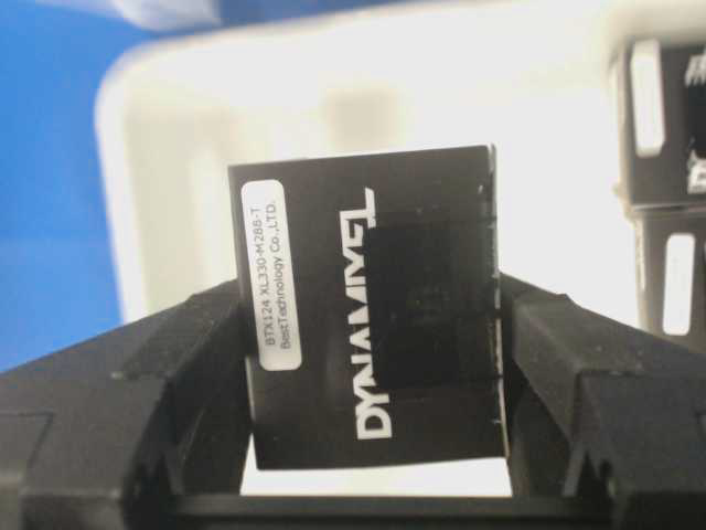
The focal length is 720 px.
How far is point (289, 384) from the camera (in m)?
0.134
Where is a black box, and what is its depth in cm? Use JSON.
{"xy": [366, 251], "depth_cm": 12.8}
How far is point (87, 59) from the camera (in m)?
0.349
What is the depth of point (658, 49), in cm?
24.5
